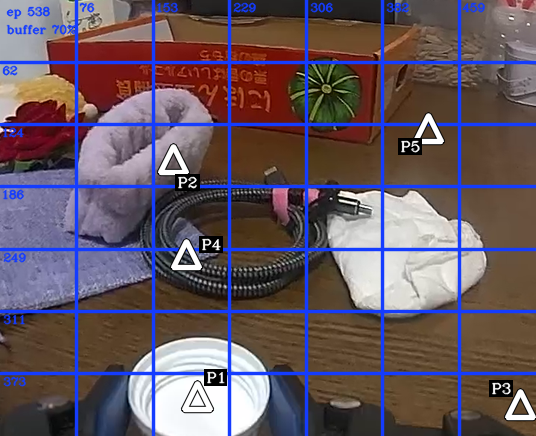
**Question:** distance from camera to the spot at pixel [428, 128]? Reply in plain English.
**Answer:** About 47.5 cm from the camera.

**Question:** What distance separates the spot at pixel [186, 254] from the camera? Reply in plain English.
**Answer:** It's roughly 24.1 cm from the lens.

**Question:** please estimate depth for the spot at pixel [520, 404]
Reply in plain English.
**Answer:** Close to 18.0 cm.

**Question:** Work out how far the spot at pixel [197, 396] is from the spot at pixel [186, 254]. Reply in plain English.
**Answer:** About 10.9 cm, straight-line.

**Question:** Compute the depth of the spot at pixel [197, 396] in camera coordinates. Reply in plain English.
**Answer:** It's 13.9 cm away.

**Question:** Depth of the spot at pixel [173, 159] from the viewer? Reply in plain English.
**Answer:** Somewhere near 27.3 cm.

